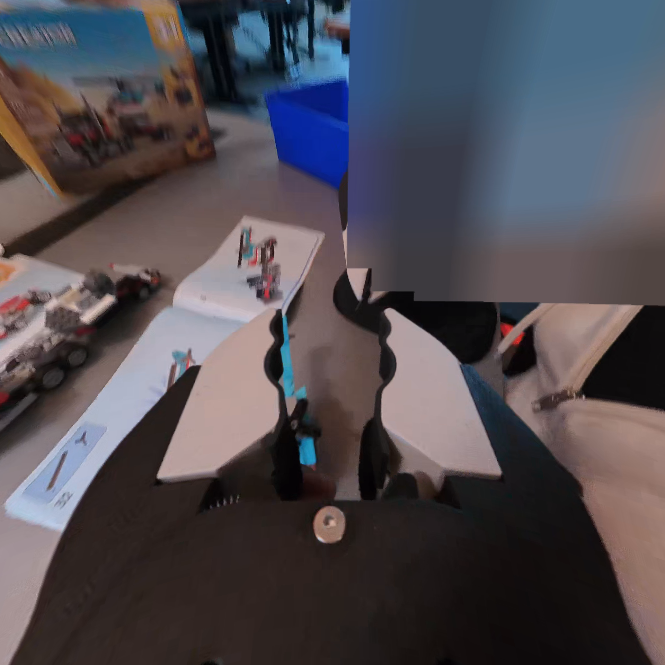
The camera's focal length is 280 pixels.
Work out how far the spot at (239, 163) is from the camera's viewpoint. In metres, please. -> It's roughly 0.523 metres from the lens.
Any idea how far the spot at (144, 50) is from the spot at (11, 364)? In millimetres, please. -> ~432 millimetres
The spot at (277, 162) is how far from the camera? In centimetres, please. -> Around 53.4 centimetres.
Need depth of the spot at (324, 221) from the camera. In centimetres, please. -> 42.7 centimetres from the camera.
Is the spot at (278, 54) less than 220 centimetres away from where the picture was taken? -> No.
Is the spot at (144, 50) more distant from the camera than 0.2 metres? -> Yes.
